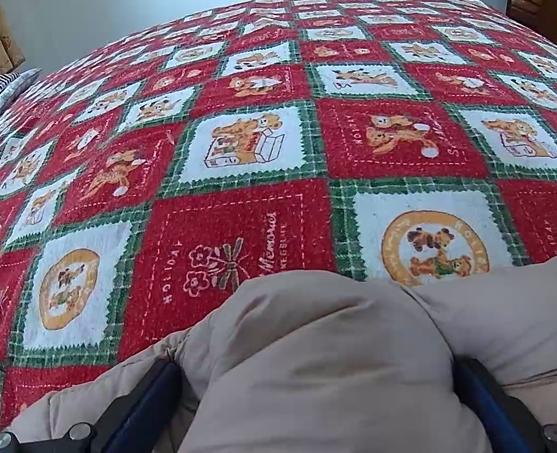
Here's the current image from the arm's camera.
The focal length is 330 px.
From the viewpoint of this photo, the spot at pixel (515, 387) is 0.077 m away.
The distance from the camera to the spot at pixel (263, 285) is 0.089 m.
The distance between the lens and the spot at pixel (56, 382) is 0.117 m.
The range from the camera to the spot at pixel (497, 168) is 0.161 m.
From the lens, the spot at pixel (261, 247) is about 0.145 m away.
